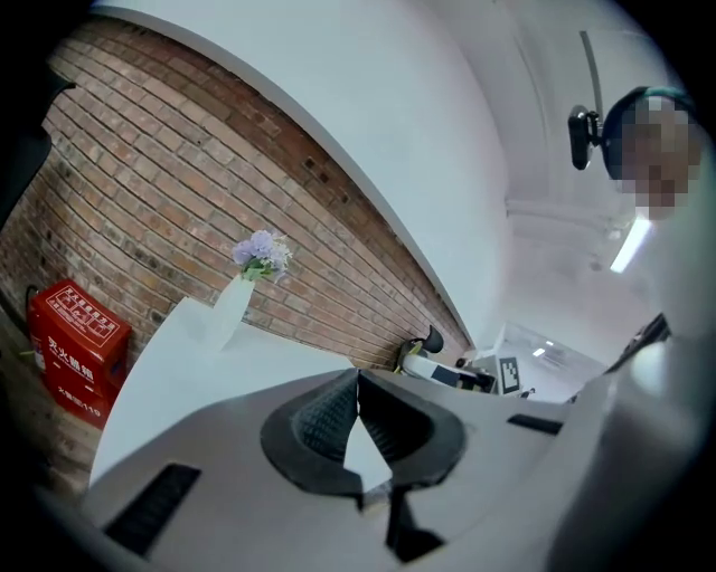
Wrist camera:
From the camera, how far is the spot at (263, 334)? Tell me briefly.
Estimated at 23.4in.
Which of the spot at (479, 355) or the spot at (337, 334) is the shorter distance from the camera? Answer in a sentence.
The spot at (337, 334) is closest.
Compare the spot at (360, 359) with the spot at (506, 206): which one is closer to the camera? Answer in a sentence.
That would be the spot at (360, 359).
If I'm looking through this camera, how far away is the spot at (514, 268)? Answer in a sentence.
The depth is 103.3in.
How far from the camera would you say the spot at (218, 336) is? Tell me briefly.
Around 13.4in.
